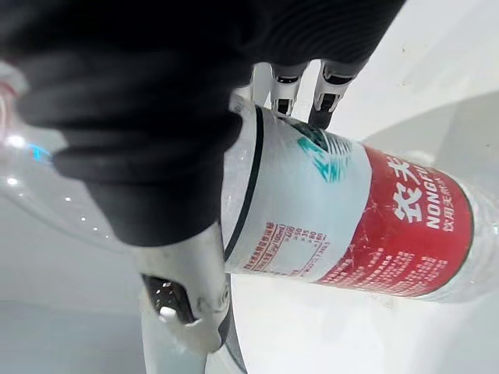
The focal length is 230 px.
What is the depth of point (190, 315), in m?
0.07
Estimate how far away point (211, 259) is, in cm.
7.3
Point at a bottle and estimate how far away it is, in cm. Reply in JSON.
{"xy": [324, 209], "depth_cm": 9.3}
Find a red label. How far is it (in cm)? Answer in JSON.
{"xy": [409, 245], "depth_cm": 10.8}
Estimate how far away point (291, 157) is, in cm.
8.3
